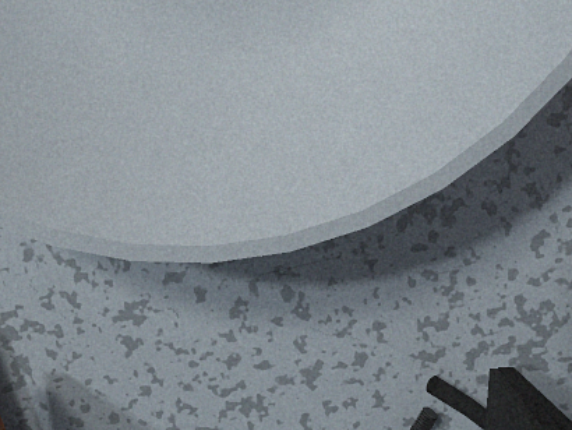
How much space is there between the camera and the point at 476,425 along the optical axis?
131 mm

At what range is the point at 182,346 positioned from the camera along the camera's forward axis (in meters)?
0.125

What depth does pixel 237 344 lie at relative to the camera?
0.125 m

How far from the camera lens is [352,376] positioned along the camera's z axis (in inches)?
5.02

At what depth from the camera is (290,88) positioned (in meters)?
0.102

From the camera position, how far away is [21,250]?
11.8cm

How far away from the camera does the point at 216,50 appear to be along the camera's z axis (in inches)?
4.10

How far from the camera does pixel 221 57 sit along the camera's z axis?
4.09 inches

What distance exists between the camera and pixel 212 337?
0.125 metres
